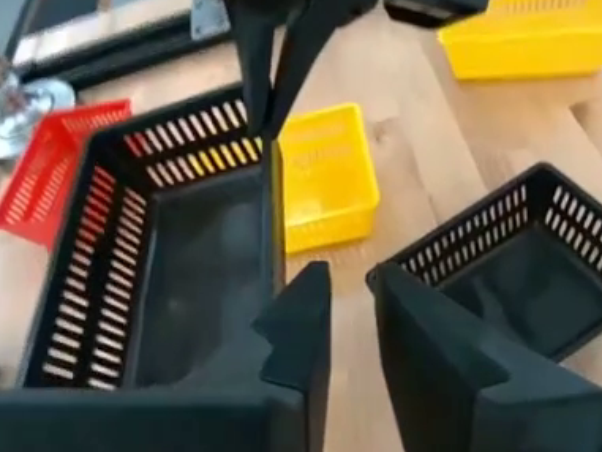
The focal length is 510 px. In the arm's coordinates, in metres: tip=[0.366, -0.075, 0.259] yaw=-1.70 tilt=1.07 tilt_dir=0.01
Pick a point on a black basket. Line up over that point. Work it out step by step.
Black basket: pixel (538, 259)
Where the gripper would land: below the picture
Error right in the picture ≈ 0.102 m
Error up in the picture ≈ 0.153 m
Picture right, in the arm's axes = (cos(yaw), sin(yaw)) = (cos(-1.70), sin(-1.70)) = (-0.129, -0.992)
Picture up, in the arm's axes = (-sin(yaw), cos(yaw)) = (0.992, -0.129)
Move = error right × picture right + error up × picture up = 0.102 × (-0.129, -0.992) + 0.153 × (0.992, -0.129) = (0.139, -0.121) m
Target = tip + move = (0.366, -0.075) + (0.139, -0.121) = (0.505, -0.196) m
Distance to move = √(0.139² + (-0.121)²) = 0.184 m
Lined up already (within 0.02 m)? 0.184 ≥ 0.02, so no
